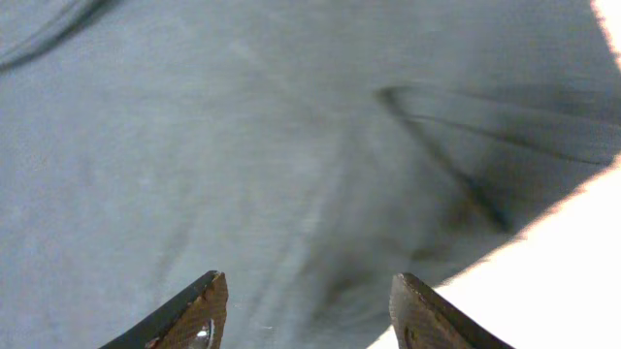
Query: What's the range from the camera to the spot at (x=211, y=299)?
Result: 0.082 m.
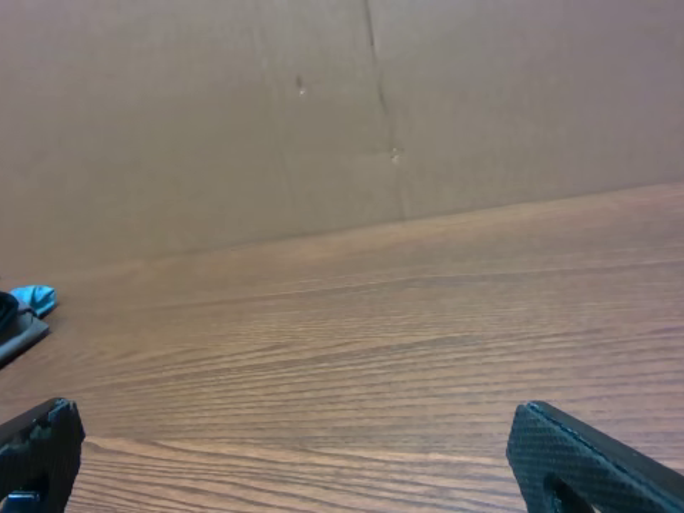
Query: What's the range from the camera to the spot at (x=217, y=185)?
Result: 0.672 m.
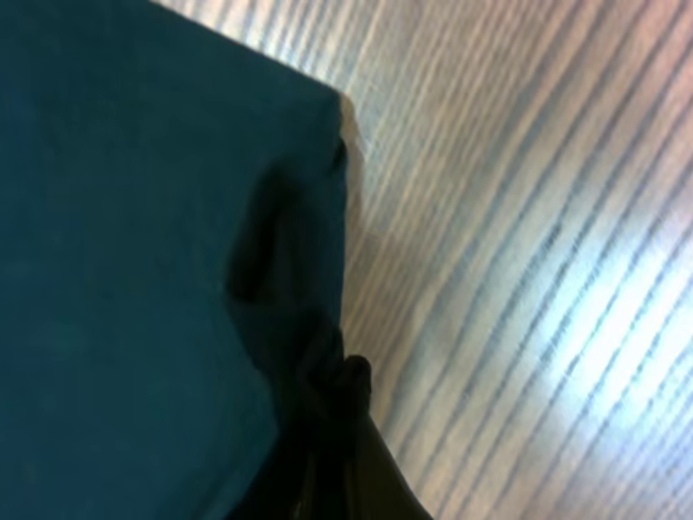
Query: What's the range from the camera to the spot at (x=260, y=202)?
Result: 0.165 m.
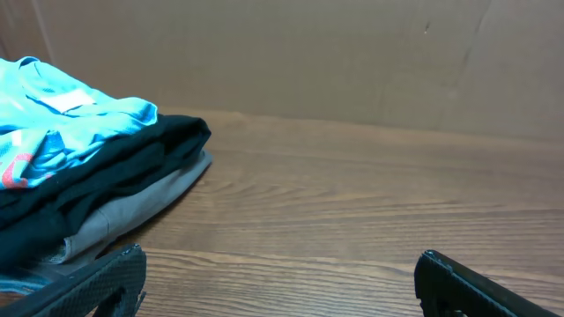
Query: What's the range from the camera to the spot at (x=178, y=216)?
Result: 0.341 m.
